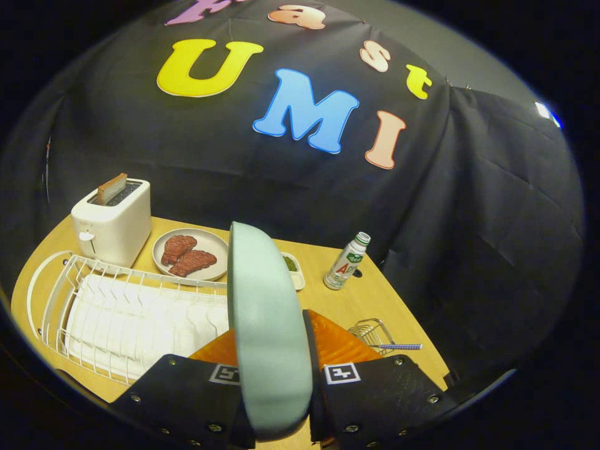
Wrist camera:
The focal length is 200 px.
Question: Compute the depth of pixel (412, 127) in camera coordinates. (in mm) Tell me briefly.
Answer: 792 mm, roughly.

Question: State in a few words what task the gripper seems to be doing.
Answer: Moving a pale green dish

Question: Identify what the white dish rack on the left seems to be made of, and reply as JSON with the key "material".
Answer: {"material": "metal wire"}

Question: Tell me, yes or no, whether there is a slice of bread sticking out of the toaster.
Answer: Yes, there is.

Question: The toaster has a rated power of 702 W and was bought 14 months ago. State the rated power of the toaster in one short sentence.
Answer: The toaster's rated power is 702 W.

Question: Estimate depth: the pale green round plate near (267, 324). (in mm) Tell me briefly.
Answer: 72 mm or so.

